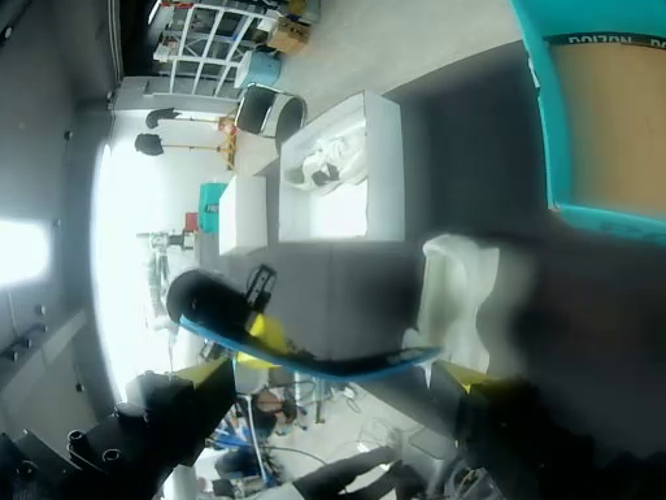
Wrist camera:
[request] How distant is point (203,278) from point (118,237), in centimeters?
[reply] 442.5 centimeters
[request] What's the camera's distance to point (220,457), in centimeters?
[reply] 344.7 centimeters
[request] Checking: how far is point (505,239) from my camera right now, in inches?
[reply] 13.6 inches
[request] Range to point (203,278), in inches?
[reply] 10.9 inches
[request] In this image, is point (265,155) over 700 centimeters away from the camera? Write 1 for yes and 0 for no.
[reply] 0
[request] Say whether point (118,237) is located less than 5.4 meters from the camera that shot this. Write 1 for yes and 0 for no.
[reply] 1
